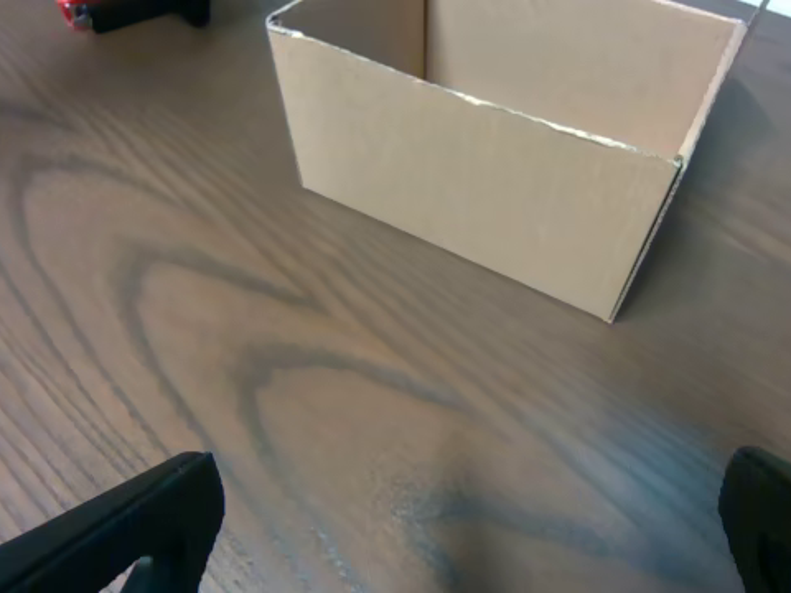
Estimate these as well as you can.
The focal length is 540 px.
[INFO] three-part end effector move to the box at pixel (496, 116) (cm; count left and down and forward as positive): (-1, -5, +16)
